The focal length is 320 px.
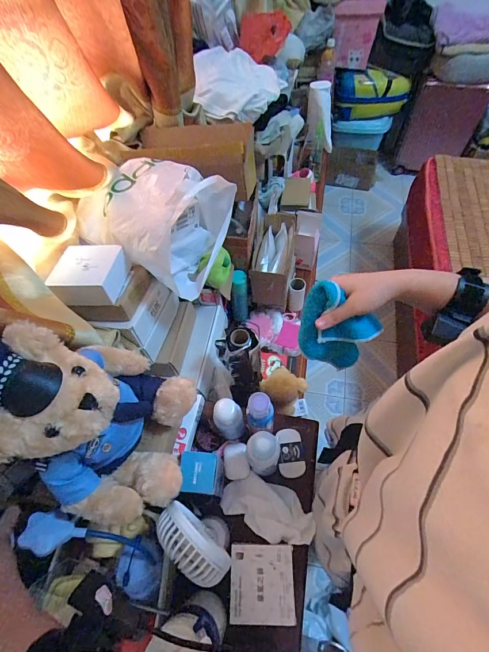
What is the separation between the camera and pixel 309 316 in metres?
0.432

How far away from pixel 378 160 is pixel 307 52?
0.868m

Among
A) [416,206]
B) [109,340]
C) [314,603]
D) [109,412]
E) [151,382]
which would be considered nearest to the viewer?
[109,412]

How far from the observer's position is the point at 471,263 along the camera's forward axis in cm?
110.6

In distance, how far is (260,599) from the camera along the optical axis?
1.491 feet

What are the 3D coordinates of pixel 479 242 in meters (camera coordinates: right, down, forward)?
(0.806, -0.285, 1.114)

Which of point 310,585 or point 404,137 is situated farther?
point 404,137

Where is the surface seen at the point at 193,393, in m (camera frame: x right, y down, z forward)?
(-0.069, 0.091, 0.437)

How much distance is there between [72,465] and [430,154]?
2396 mm

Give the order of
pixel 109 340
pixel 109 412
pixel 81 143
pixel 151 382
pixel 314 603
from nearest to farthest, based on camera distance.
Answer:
pixel 109 412
pixel 151 382
pixel 109 340
pixel 81 143
pixel 314 603

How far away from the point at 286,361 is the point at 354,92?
165.0cm

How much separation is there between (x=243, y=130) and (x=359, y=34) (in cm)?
133.1

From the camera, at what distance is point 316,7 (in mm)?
1392

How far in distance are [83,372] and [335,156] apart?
1.951 meters

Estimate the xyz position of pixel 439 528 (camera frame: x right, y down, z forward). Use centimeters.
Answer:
(10.6, 11.0, 17.7)

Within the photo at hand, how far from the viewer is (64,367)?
11.42 inches

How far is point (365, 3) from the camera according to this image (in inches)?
55.18

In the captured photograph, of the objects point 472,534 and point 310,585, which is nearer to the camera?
point 472,534

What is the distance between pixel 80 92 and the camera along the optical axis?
20.16 inches

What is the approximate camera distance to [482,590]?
136mm

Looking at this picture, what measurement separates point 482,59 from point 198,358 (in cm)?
198.4

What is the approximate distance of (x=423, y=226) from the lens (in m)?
1.276

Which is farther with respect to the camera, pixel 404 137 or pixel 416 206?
pixel 404 137
